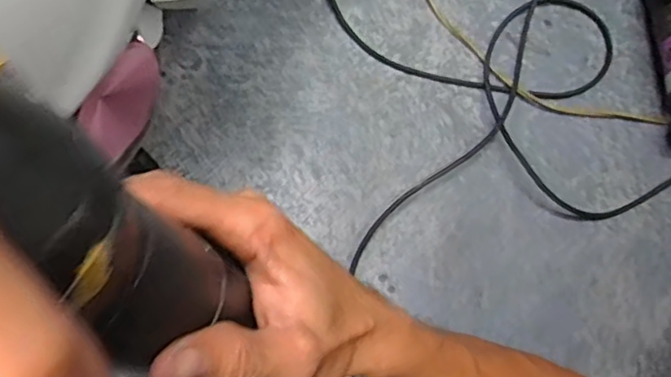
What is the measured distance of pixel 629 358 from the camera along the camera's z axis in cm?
71.6

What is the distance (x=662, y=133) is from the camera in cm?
79.0

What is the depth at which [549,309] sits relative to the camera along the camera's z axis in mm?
735

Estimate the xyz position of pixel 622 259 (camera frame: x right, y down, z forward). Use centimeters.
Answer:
(35.3, 8.7, 75.4)

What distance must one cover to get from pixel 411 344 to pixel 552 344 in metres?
0.478

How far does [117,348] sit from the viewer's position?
0.241m

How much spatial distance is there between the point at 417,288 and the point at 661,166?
359 millimetres

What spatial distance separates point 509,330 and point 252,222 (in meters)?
0.546

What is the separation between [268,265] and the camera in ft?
0.836

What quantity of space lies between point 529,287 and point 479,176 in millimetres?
151

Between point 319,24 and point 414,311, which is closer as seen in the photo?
point 414,311

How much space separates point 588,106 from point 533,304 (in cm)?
27.5

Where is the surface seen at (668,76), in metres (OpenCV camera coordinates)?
(0.437, -0.146, 0.800)

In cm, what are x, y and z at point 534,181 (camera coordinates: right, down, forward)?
(24.3, -0.8, 74.6)

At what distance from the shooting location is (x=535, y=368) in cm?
39.5

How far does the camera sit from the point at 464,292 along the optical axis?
2.420 ft

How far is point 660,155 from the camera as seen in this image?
2.597 feet

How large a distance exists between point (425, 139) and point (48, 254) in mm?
692

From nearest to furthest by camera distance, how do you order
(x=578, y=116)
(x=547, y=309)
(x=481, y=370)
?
1. (x=481, y=370)
2. (x=547, y=309)
3. (x=578, y=116)

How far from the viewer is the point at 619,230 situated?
0.762 metres

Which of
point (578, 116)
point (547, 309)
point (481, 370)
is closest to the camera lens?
point (481, 370)

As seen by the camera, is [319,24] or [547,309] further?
[319,24]

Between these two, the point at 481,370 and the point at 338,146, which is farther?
the point at 338,146
